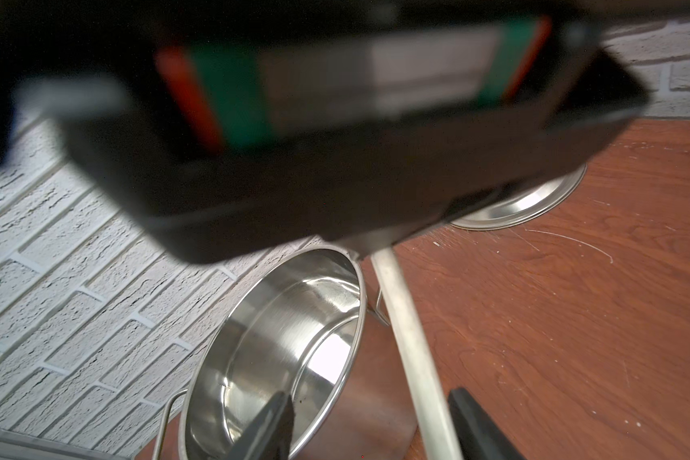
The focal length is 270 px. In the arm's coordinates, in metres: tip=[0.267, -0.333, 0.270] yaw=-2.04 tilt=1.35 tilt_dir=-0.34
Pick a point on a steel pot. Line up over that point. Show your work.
Steel pot: pixel (303, 339)
Where the gripper would land: below the picture
Gap right in the picture ≈ -0.247 m
Gap up in the picture ≈ 0.200 m
Picture right, in the arm's axes = (cos(yaw), sin(yaw)) = (cos(-2.04), sin(-2.04)) = (-0.452, -0.892)
Picture up, in the arm's axes = (-sin(yaw), cos(yaw)) = (0.892, -0.452)
Move = gap right · picture right + gap up · picture up = -0.247 · (-0.452, -0.892) + 0.200 · (0.892, -0.452) = (0.290, 0.130) m
Target = tip + move = (0.267, -0.333) + (0.290, 0.130) = (0.557, -0.203) m
Length of the move = √(0.290² + 0.130²) = 0.318 m
Lined up already (within 0.02 m)? 0.318 ≥ 0.02, so no
